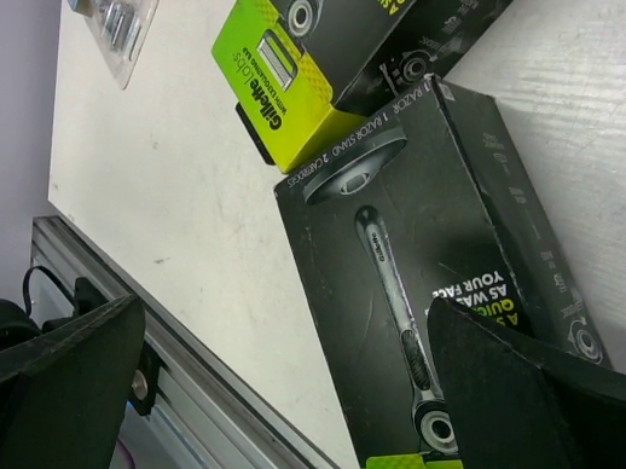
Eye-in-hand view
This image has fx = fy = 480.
the box at x=330, y=32 horizontal side vs hand ... Right
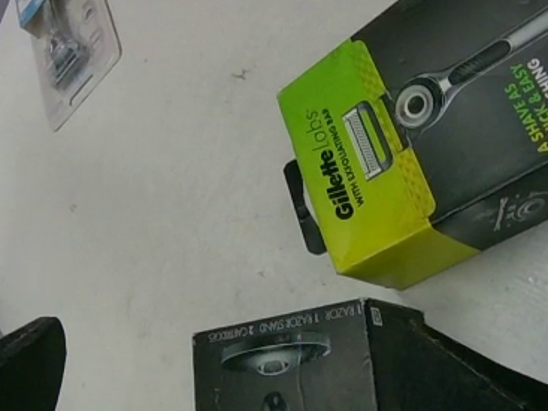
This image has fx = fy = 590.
the box at x=538, y=76 horizontal side vs hand ... Right
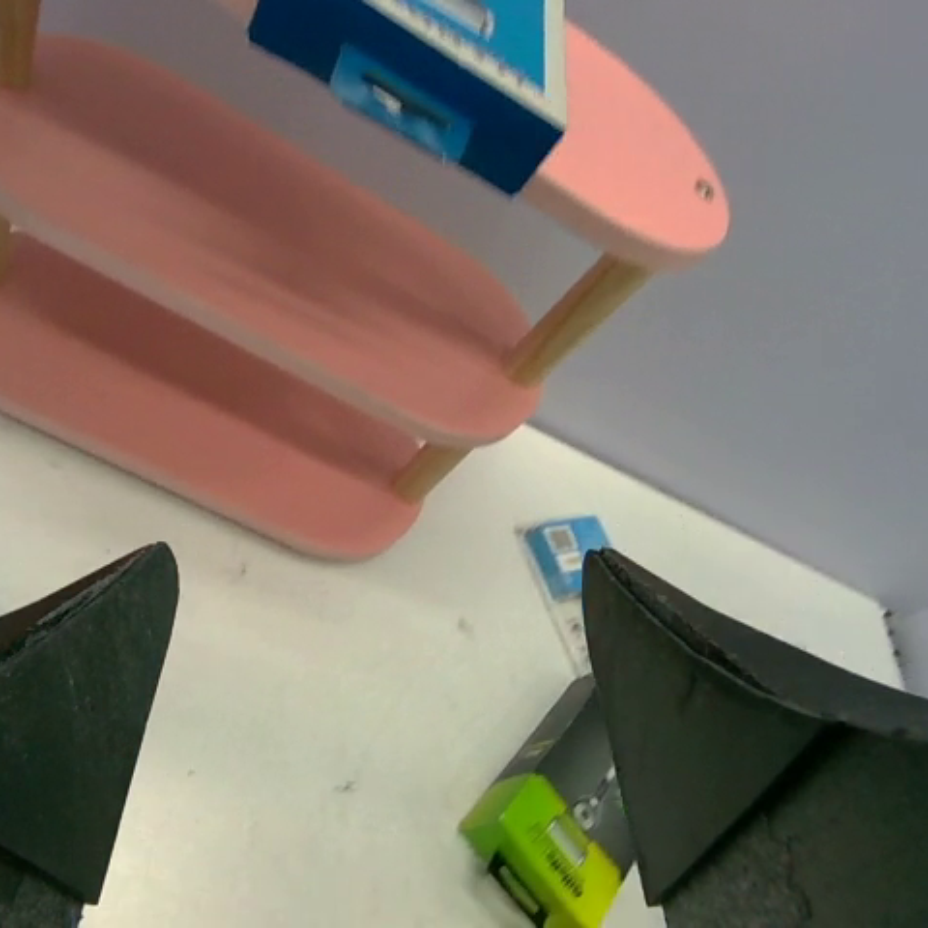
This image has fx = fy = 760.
the box at x=461, y=76 horizontal side vs hand ... Right
